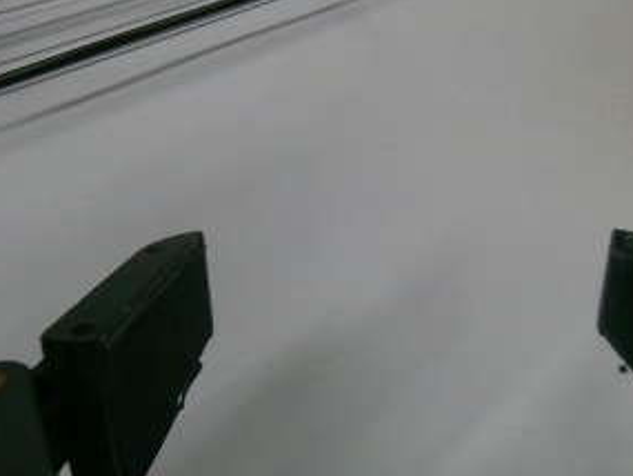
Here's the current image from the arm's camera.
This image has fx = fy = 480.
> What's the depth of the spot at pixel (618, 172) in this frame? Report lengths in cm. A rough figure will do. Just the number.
19
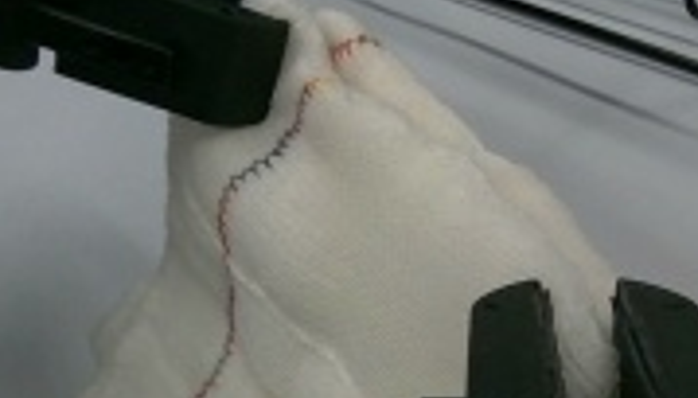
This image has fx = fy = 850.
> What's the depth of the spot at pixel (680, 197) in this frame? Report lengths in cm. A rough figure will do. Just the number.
24
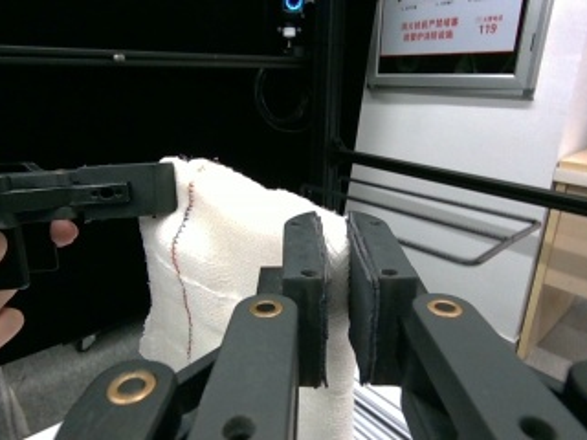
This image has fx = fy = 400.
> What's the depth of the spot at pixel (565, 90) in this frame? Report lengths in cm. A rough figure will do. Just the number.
113
